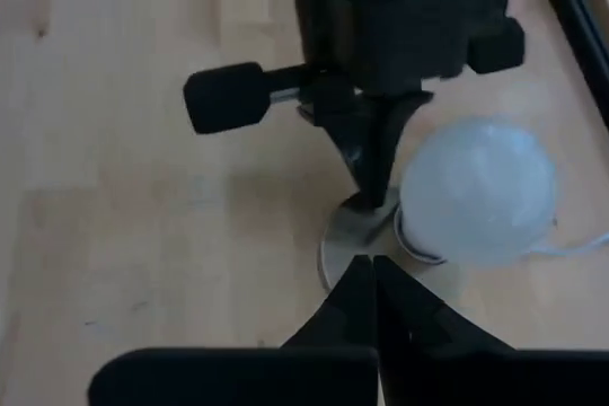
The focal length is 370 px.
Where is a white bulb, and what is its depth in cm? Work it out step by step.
Position in the image: (478, 182)
Edge pixels: (400, 191), (555, 191)
Size in pixels = 555 - 400 = 155 px
Actual size: about 5.6 cm
Distance from the camera = focal length * actual size / size in pixels = 370 * 5.6 / 155 = 13.4 cm
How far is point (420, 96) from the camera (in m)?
0.20
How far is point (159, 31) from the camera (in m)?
0.30
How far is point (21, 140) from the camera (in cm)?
25.2
